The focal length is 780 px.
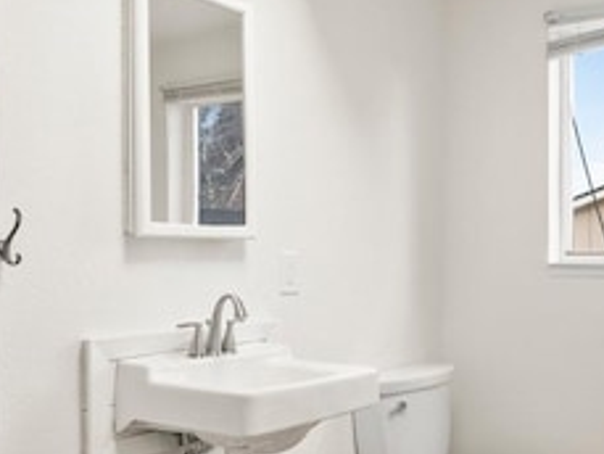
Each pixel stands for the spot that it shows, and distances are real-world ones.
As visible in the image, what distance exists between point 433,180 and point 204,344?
132 centimetres

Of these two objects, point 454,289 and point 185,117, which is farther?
point 454,289

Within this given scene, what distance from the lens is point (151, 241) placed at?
209 centimetres

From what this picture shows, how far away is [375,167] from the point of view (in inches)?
110

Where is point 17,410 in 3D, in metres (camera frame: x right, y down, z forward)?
(-0.57, 0.39, 1.79)

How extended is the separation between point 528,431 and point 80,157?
1826 mm

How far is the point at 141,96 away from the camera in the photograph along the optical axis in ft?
6.78

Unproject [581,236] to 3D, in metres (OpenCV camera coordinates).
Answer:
(1.08, 0.03, 2.88)

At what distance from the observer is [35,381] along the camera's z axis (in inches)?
72.1

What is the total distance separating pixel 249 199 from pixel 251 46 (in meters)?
0.44

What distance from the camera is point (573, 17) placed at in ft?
9.17

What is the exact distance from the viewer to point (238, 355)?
2.17 m

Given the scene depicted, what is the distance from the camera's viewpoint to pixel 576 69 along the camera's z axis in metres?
2.94

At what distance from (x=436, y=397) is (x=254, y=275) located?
35.3 inches

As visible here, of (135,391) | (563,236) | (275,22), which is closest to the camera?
(135,391)

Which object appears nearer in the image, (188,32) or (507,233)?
(188,32)

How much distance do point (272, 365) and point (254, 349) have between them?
11 cm

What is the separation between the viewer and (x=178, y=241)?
2149 mm

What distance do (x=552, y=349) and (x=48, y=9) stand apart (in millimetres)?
1921

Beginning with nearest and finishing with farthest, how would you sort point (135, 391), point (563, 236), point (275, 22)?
point (135, 391) < point (275, 22) < point (563, 236)

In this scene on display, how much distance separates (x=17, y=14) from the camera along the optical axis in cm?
185

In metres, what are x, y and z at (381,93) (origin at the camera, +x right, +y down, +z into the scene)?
(0.30, -0.47, 2.83)

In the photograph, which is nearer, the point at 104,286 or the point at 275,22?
the point at 104,286
